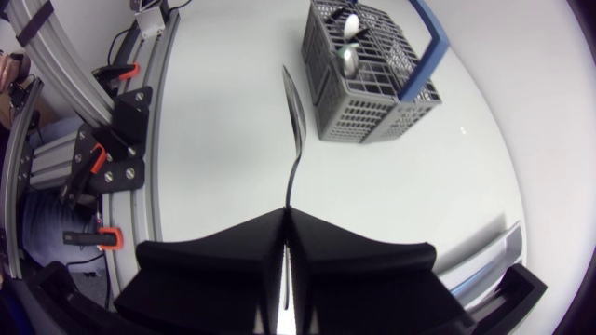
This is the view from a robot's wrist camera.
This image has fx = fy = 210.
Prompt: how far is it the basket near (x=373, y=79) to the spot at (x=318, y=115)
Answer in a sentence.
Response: The Euclidean distance from the basket near (x=373, y=79) to the spot at (x=318, y=115) measures 4.2 in.

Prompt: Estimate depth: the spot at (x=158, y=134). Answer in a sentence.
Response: The z-distance from the camera to the spot at (x=158, y=134) is 11.0 in.

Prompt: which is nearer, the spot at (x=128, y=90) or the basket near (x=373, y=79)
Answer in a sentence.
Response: The nearer to the camera, of the spot at (x=128, y=90) and the basket near (x=373, y=79), is the basket near (x=373, y=79).

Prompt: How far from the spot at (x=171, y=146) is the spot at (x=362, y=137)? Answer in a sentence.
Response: The 3D distance between the spot at (x=362, y=137) and the spot at (x=171, y=146) comes to 11.1 in.

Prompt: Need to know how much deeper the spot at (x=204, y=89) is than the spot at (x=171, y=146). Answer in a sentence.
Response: Relative to the spot at (x=171, y=146), the spot at (x=204, y=89) is further back by 1.7 in.

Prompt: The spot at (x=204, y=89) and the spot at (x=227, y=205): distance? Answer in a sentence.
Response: In the real scene, the spot at (x=204, y=89) and the spot at (x=227, y=205) are separated by 7.6 in, point to point.

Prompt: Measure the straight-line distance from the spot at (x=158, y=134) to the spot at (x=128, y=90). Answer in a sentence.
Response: A straight line from the spot at (x=158, y=134) to the spot at (x=128, y=90) would be 4.0 in long.

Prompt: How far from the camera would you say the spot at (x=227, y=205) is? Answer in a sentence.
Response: The picture puts the spot at (x=227, y=205) at a depth of 10.1 in.

